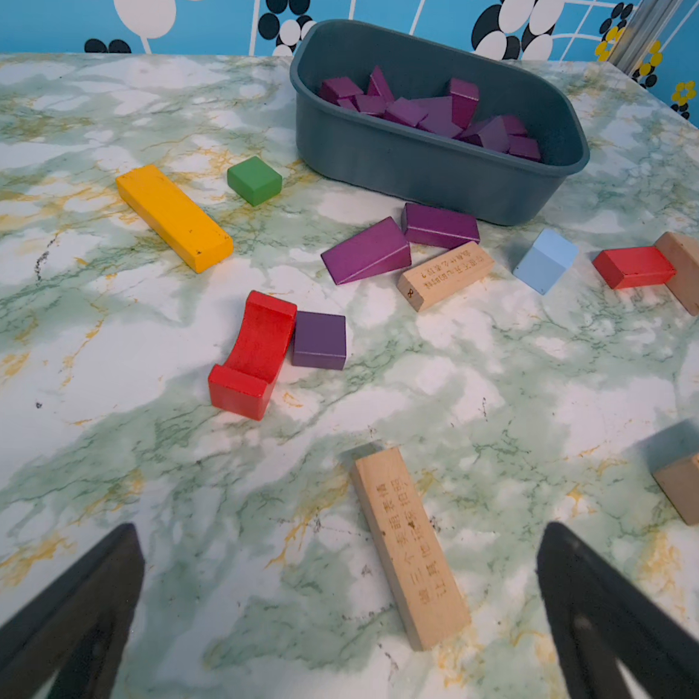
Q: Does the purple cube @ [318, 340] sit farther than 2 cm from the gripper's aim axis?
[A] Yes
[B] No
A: A
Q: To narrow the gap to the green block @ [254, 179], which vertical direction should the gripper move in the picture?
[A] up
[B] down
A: A
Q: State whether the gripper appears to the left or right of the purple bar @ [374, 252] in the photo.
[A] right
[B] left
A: B
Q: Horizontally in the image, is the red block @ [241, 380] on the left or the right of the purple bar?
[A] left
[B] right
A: A
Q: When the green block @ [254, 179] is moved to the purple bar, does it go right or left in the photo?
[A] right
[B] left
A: A
